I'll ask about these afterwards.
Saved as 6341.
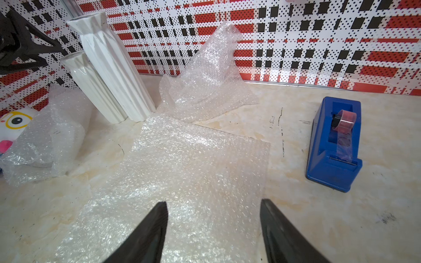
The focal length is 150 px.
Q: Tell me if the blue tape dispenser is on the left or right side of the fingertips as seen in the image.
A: Right
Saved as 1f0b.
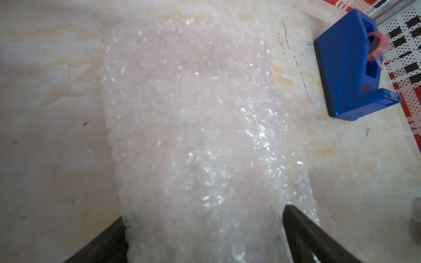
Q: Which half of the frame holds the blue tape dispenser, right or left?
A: Right
